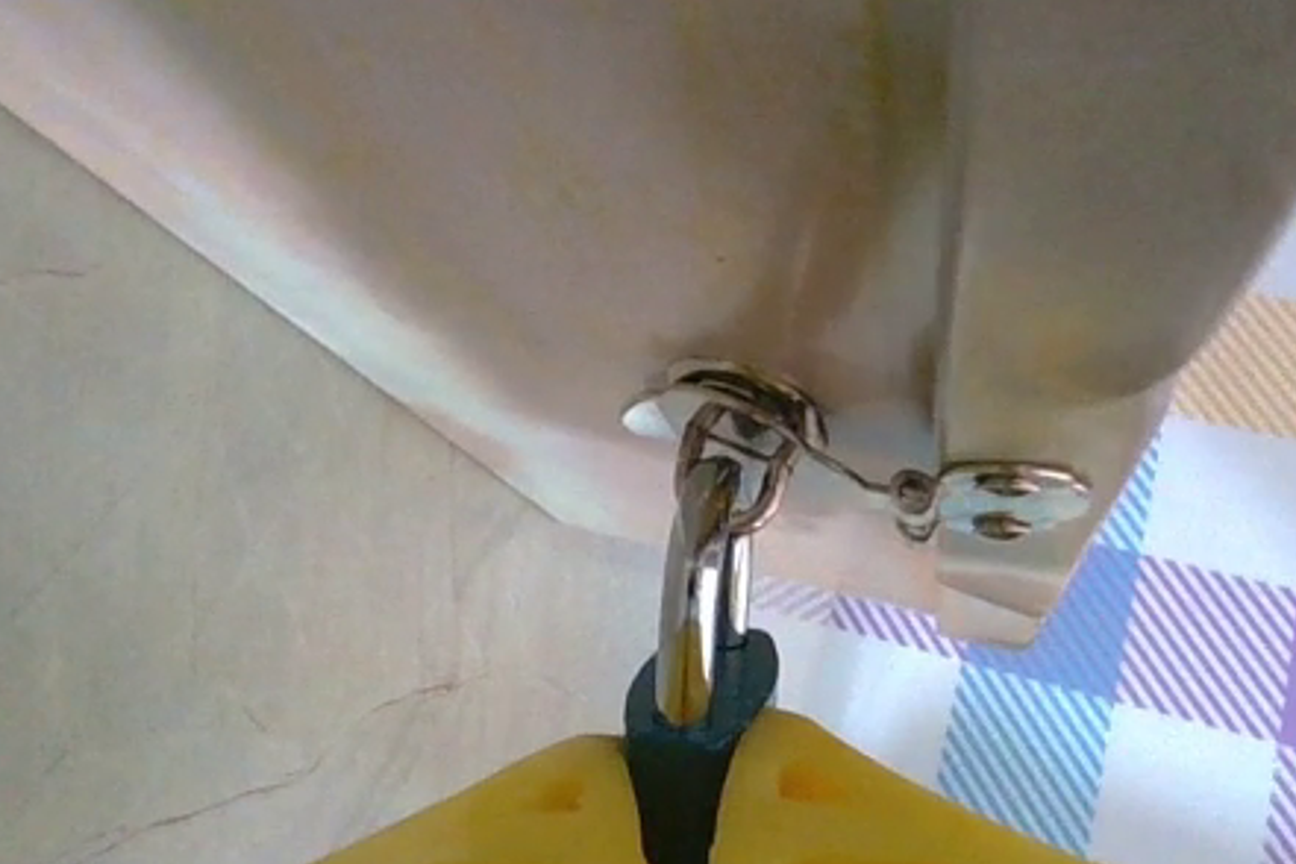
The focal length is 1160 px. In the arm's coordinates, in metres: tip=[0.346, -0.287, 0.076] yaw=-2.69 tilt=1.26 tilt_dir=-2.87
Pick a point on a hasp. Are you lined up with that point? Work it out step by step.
Hasp: at (742, 421)
Going straight down, the gripper lands at: (105, 634)
Offset right in the image ~ 0.018 m
Offset up in the image ~ 0.024 m
Image right, in the arm's axes = (cos(yaw), sin(yaw)) = (cos(-2.69), sin(-2.69)) = (-0.900, -0.436)
Image up, in the arm's axes = (-sin(yaw), cos(yaw)) = (0.436, -0.900)
Move = offset right * image right + offset up * image up = 0.018 * (-0.900, -0.436) + 0.024 * (0.436, -0.900) = (-0.006, -0.029) m
New position = tip + move = (0.346, -0.287) + (-0.006, -0.029) = (0.340, -0.316) m
Length of the move = sqrt((-0.006)**2 + (-0.029)**2) = 0.030 m
Lined up (within 0.02 m)? 0.030 >= 0.02, so no
